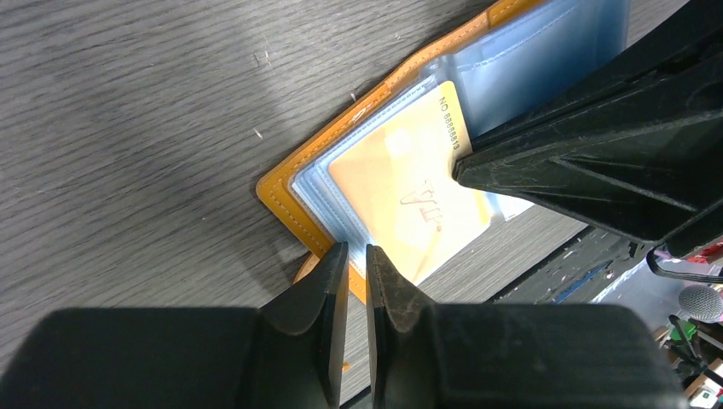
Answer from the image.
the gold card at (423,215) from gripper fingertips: 33 mm
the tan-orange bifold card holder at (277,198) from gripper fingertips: 41 mm
